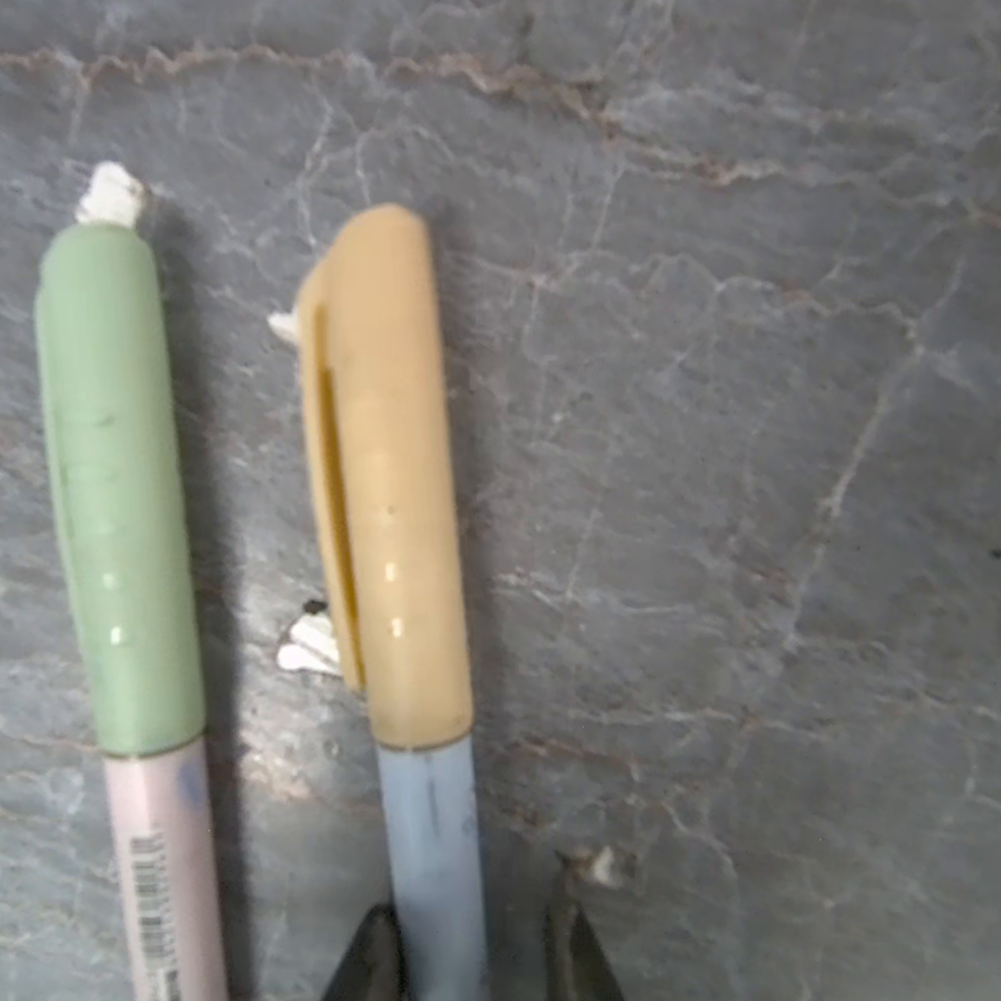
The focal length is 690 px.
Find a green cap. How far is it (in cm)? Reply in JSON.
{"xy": [101, 325], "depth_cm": 7.9}
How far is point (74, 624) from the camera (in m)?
0.087
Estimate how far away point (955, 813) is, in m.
0.093
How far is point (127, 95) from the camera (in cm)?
8.7
